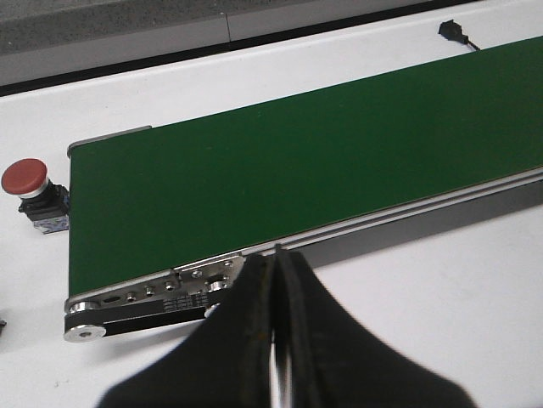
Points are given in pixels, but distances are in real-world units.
The distance separating pixel (35, 25) and pixel (366, 187) is roughly 0.416 metres.
Pixel (376, 341) has a depth from the camera of 0.073 metres.
Of pixel (366, 187) and pixel (110, 119), the one farther from the camera is pixel (110, 119).
The actual distance between pixel (318, 359) and pixel (51, 375) is close to 0.350 metres.
The nearer to the camera, of pixel (35, 25) and pixel (515, 320), is pixel (515, 320).
Seen from the camera, pixel (51, 375) lies at a depth of 0.337 metres.
